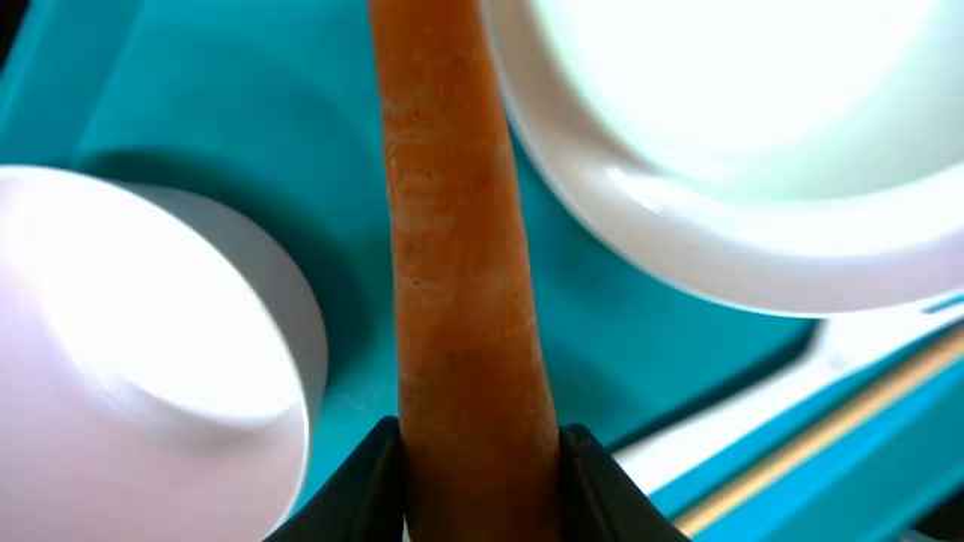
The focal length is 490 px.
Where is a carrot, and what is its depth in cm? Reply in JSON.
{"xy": [479, 431], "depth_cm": 8.0}
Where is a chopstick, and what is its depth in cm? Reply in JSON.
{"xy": [936, 359], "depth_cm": 15.4}
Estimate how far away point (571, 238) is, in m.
0.154
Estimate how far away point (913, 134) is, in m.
0.134
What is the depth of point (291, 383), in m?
0.171
